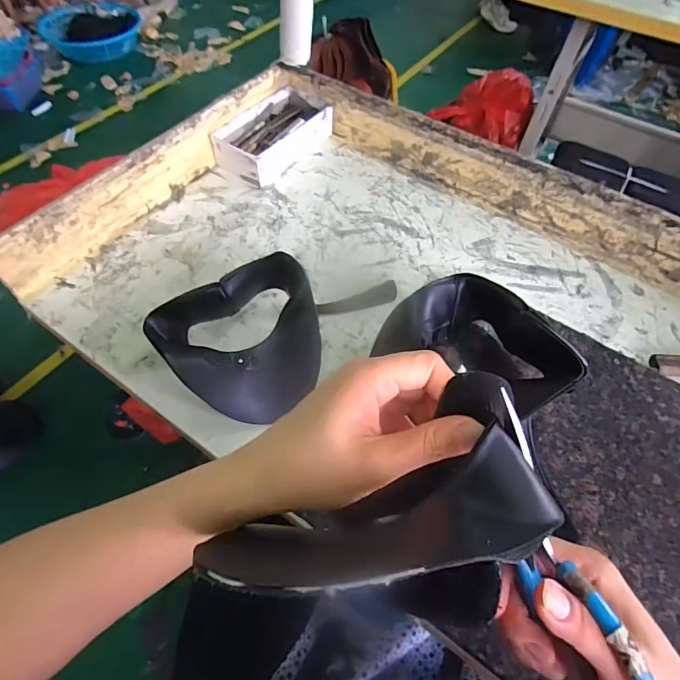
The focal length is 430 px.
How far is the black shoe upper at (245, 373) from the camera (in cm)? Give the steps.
Opposite edges: (156, 350), (308, 279)
Physical size ≈ 17.8 cm
Apparent size = √((308 − 156)² + (350 − 279)²) = 168 px
Distance = focal length × physical size / apparent size = 430 × 17.8 / 168 = 45.6 cm
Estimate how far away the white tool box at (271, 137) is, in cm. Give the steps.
Opposite edges: (226, 171), (326, 104)
Physical size ≈ 19.5 cm
Apparent size = √((326 − 226)² + (171 − 104)²) = 120 px
Distance = focal length × physical size / apparent size = 430 × 19.5 / 120 = 69.9 cm
